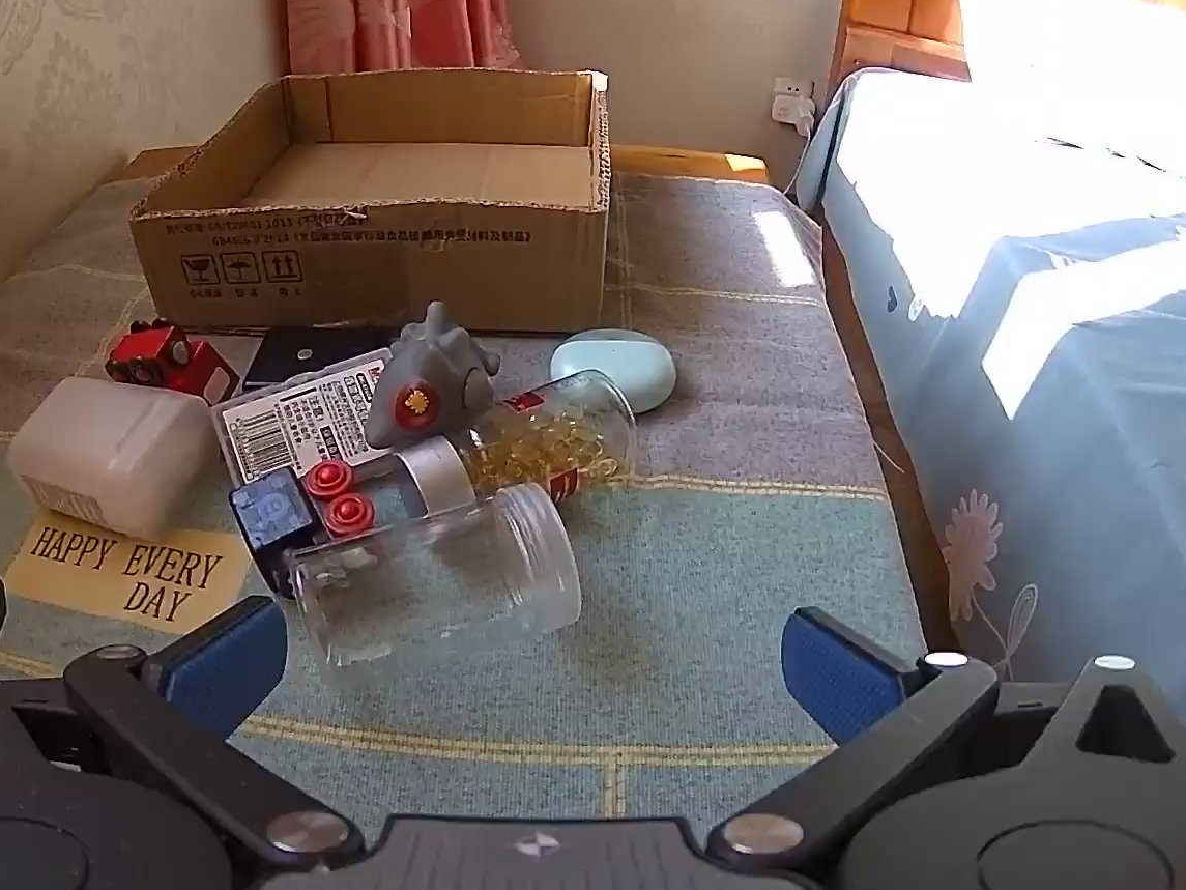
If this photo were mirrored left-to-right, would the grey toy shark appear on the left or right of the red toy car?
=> Left
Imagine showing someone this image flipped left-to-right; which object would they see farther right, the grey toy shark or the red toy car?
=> The red toy car
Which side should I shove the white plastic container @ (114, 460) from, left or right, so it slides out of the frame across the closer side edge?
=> Right
